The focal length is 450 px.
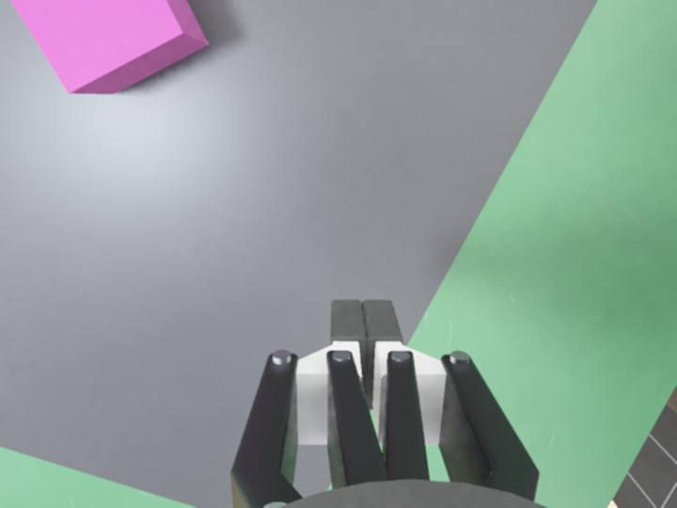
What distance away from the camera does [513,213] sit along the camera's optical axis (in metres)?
0.235

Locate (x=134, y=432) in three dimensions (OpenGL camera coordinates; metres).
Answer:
(-0.124, -0.108, -0.276)

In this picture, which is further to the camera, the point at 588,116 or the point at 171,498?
the point at 171,498

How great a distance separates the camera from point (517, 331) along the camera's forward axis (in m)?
0.258

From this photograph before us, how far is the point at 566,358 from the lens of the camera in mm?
264

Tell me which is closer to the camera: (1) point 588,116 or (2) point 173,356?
(1) point 588,116

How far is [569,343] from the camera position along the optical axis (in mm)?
261

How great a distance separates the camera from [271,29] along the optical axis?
0.674ft

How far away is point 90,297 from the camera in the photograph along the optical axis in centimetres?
24.6

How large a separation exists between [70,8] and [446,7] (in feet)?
0.502

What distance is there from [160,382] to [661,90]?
0.998 feet

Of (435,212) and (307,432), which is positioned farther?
(435,212)

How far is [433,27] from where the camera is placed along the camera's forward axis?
20.6cm

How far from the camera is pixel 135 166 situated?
0.224 meters

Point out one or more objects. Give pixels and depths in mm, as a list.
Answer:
- block [110, 39]: 171 mm

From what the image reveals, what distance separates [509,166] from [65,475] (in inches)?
12.67

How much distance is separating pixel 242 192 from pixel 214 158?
0.068 feet

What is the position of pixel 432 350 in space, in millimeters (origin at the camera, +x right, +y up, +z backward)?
(54, -55, -261)
